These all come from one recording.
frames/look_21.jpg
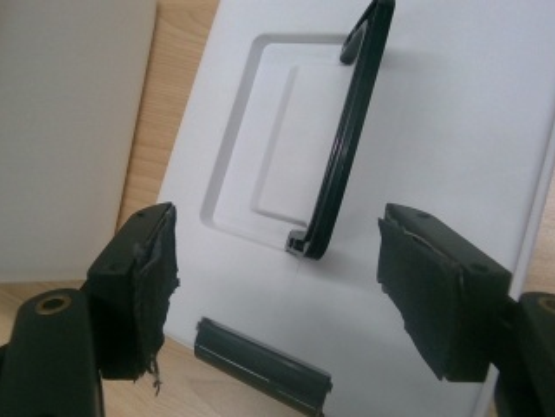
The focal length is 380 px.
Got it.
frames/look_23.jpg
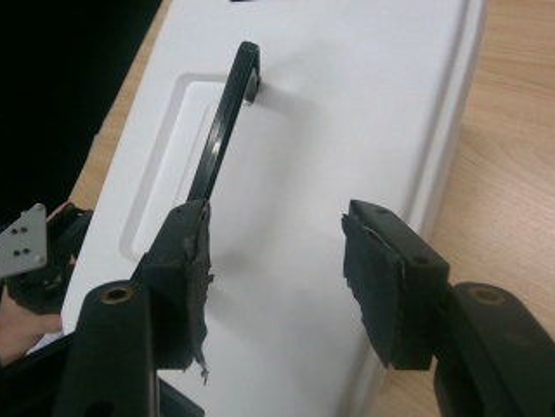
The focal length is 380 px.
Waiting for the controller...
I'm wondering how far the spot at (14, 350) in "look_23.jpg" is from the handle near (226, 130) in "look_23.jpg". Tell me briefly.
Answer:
Looks like 0.350 metres.
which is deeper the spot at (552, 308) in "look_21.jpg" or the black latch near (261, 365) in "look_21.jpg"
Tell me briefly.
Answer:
The black latch near (261, 365) in "look_21.jpg".
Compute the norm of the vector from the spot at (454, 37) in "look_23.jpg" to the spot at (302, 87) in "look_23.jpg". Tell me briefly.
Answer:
Around 0.064 metres.
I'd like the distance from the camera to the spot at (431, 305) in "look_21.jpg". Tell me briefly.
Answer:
Looks like 0.080 metres.
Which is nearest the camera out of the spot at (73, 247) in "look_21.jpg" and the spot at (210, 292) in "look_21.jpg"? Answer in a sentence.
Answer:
The nearer one is the spot at (210, 292) in "look_21.jpg".
